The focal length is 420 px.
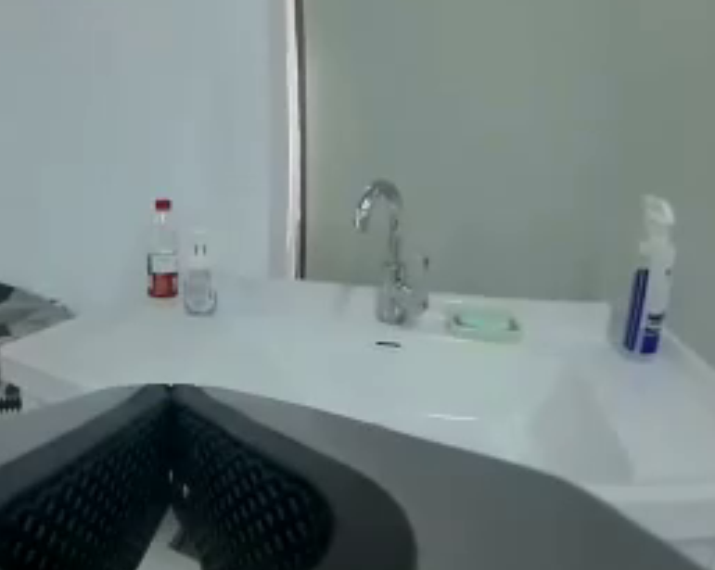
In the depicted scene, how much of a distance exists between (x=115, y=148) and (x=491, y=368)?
3.054ft

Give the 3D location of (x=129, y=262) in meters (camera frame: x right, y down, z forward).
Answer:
(-0.567, -0.036, 0.973)

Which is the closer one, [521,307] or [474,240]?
[521,307]

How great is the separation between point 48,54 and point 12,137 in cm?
30.8

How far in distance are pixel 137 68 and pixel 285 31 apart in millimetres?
381

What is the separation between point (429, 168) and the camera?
98.6 centimetres

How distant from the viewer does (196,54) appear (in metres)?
0.81

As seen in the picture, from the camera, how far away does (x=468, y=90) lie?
92.6 centimetres

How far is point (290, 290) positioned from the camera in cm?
87.0

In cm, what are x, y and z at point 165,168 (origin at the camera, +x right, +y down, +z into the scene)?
(-43.6, -26.5, 88.7)

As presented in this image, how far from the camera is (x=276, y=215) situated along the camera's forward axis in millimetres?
925

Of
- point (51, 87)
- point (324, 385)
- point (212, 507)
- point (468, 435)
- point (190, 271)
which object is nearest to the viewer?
point (212, 507)

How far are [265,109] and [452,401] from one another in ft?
2.10

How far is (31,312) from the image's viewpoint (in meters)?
0.92

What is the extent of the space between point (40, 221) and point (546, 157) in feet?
4.40

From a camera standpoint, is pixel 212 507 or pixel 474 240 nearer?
pixel 212 507

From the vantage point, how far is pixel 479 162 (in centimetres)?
97.0

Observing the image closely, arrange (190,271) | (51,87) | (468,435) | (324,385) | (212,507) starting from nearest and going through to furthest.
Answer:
(212,507) → (468,435) → (324,385) → (190,271) → (51,87)

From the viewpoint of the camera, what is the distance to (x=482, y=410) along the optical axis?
1.796ft

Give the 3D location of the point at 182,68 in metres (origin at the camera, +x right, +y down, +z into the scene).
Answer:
(-0.374, -0.493, 0.817)

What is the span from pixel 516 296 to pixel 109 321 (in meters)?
0.87

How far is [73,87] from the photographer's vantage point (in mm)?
861

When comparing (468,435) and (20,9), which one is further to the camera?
(20,9)
